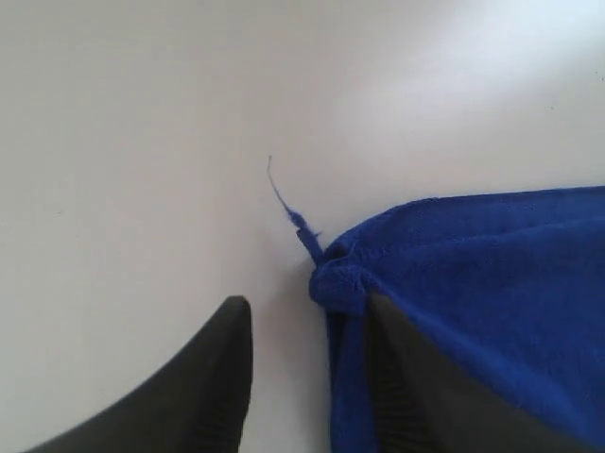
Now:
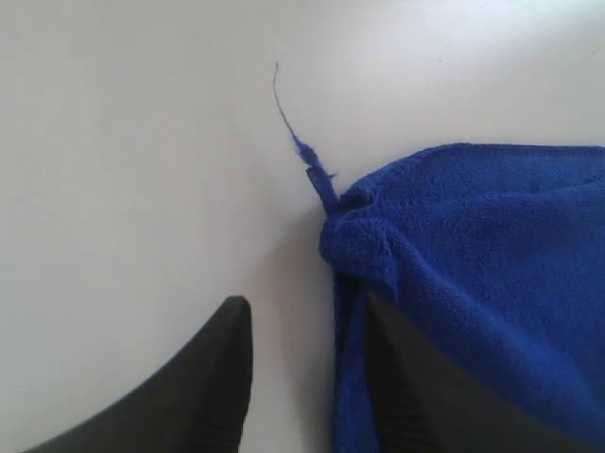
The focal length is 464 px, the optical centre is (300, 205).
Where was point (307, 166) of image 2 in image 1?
[297, 229]
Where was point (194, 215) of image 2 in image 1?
[208, 274]
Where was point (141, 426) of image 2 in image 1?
on the gripper
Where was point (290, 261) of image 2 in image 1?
[286, 307]
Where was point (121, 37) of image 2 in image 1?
[151, 147]
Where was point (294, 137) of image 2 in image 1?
[286, 207]
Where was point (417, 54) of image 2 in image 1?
[386, 131]
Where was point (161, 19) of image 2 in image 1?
[179, 130]
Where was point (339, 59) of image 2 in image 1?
[320, 143]
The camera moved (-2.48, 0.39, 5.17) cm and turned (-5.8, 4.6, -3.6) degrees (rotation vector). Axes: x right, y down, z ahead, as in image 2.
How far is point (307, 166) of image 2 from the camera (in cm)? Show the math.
Match in image 1: (297, 229)
Lens distortion: small
With the camera's turn undone = (297, 229) rotated by (5.8, -4.6, 3.6) degrees = (260, 181)
Shift in x = 260 - 307 = -47 px
Pixels from centre = 260 - 300 = -40 px
Depth = (focal length * move right - pixels from centre * move ahead) / shift = (464 * (-2.48) - (-40) * 5.17) / (-47) = (-1150.72 - (-206.8)) / (-47) = -943.92 / (-47) = 20.1 cm
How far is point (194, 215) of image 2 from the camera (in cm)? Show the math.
Match in image 1: (208, 274)
Lens distortion: small
With the camera's turn undone = (208, 274) rotated by (5.8, -4.6, 3.6) degrees = (167, 220)
Shift in x = 167 - 194 = -27 px
Pixels from centre = 167 - 300 = -133 px
Depth = (focal length * move right - pixels from centre * move ahead) / shift = (464 * (-2.48) - (-133) * 5.17) / (-27) = (-1150.72 - (-687.61)) / (-27) = -463.11 / (-27) = 17.2 cm
